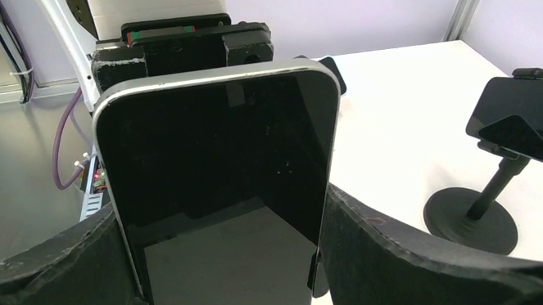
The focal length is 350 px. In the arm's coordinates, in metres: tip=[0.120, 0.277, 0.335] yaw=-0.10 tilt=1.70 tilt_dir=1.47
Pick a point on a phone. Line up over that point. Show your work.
Phone: pixel (524, 118)
Going straight down, the gripper lands: below the picture
Offset right in the picture ~ 0.280 m
Offset up in the picture ~ 0.171 m
Picture right, in the arm's axes = (cos(yaw), sin(yaw)) = (cos(-0.10), sin(-0.10)) = (0.995, -0.100)
Picture up, in the arm's axes = (-sin(yaw), cos(yaw)) = (0.100, 0.995)
Move = offset right * picture right + offset up * picture up = 0.280 * (0.995, -0.100) + 0.171 * (0.100, 0.995) = (0.296, 0.142) m
New position = tip + move = (0.120, 0.277) + (0.296, 0.142) = (0.416, 0.419) m
Distance to move = sqrt(0.296**2 + 0.142**2) = 0.328 m
Lined up before the move (within 0.02 m)? 0.328 >= 0.02, so no
